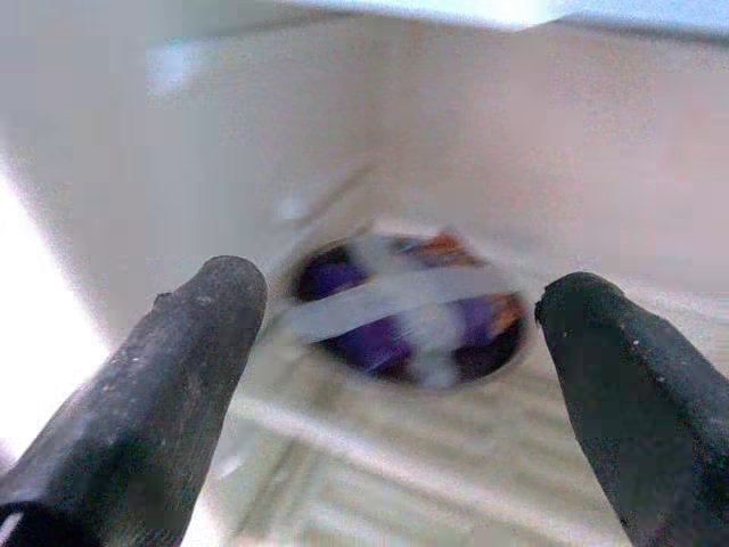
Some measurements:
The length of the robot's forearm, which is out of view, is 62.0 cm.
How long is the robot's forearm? 62.0 cm
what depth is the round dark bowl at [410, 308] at 11.0in.
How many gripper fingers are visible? Two
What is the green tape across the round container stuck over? The strips across the round container are whitish, not green, and they cross over its purple and orange contents.
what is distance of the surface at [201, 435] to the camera 2.8in.
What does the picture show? A blurry view between two dark gripper fingers of a round, dark-rimmed container with purple and orange contents and crossed whitish strips, sitting in a pale, ridged enclosure.
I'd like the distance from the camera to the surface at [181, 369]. 2.5in.
